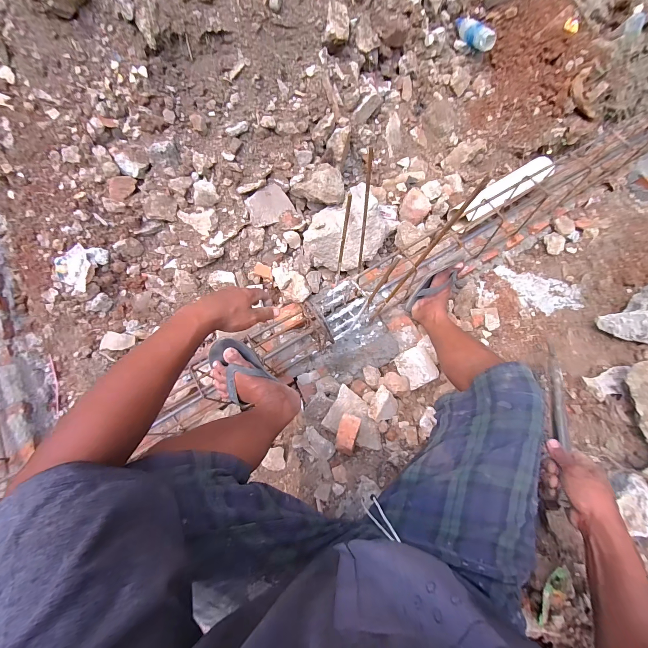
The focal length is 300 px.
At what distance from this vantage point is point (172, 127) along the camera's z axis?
857mm

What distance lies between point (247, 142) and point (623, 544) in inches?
43.65

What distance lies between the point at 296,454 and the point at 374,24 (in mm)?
1259

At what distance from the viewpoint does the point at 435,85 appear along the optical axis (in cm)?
103.5

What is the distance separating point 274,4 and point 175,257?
29.05 inches

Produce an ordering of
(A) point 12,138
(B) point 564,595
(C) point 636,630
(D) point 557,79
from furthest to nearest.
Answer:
(D) point 557,79 > (A) point 12,138 > (B) point 564,595 > (C) point 636,630

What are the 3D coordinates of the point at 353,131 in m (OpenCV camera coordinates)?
(0.095, -0.621, 0.976)

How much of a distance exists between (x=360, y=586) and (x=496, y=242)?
102.1 cm

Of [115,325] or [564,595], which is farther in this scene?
[115,325]

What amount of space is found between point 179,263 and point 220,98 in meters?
0.486

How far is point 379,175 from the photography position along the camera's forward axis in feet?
3.335

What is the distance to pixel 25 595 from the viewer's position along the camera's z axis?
0.604 ft

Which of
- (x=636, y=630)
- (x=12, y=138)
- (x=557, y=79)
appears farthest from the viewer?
(x=557, y=79)

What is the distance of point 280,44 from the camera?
848 mm

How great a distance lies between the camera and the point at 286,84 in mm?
868

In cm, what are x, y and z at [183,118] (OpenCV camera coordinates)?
(-40.5, -58.7, 86.2)

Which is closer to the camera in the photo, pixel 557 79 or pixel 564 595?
pixel 564 595

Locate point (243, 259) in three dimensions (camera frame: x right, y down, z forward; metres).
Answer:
(-0.252, -0.200, 0.935)

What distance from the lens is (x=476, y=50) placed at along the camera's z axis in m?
1.064

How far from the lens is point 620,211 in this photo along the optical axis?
3.328 ft

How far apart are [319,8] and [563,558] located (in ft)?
4.677

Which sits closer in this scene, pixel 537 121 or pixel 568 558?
pixel 568 558

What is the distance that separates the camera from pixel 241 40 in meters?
0.814
